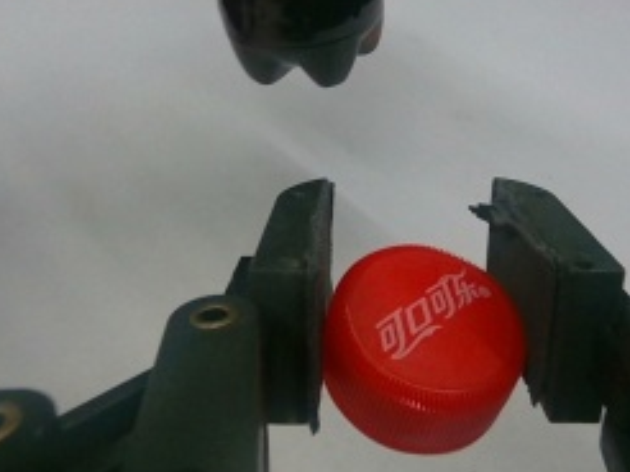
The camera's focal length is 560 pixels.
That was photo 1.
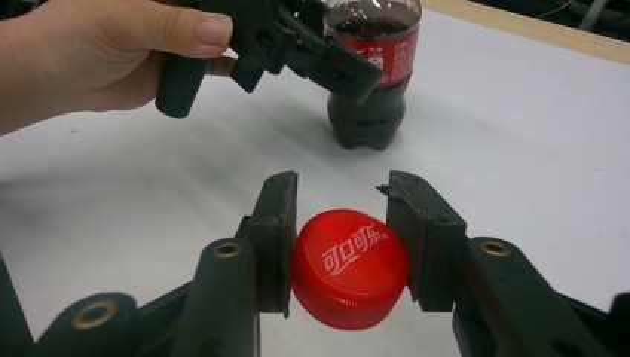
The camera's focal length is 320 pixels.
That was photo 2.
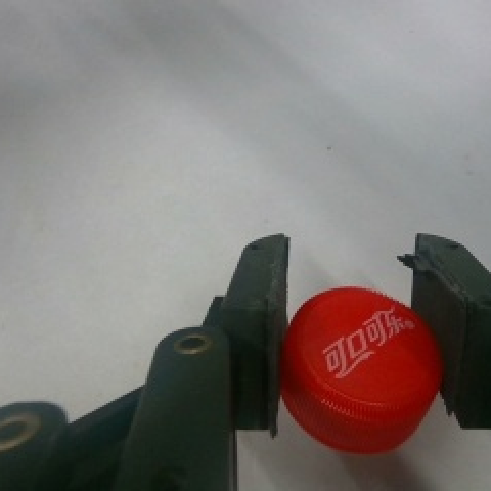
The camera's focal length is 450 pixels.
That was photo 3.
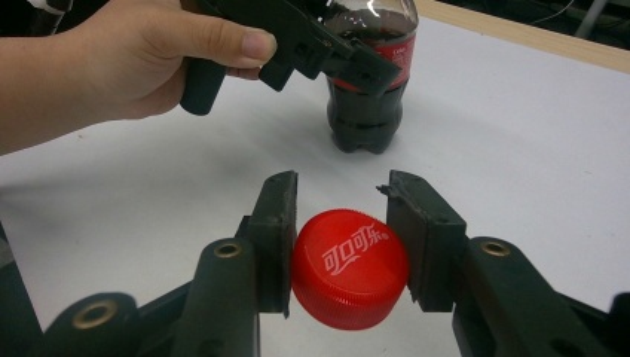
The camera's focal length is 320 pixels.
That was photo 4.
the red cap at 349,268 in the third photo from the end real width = 28 mm
